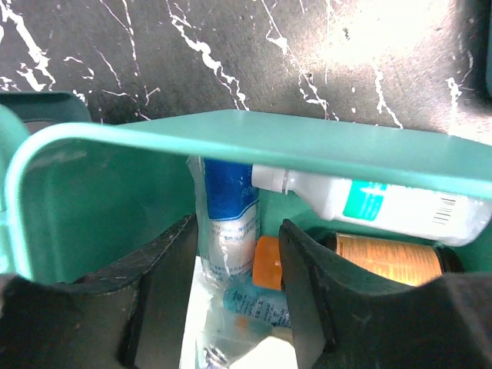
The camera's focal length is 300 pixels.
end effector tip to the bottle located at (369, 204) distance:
6.2 cm.
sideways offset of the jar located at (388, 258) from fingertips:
Right 7.3 cm.
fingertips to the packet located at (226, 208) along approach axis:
0.8 cm.
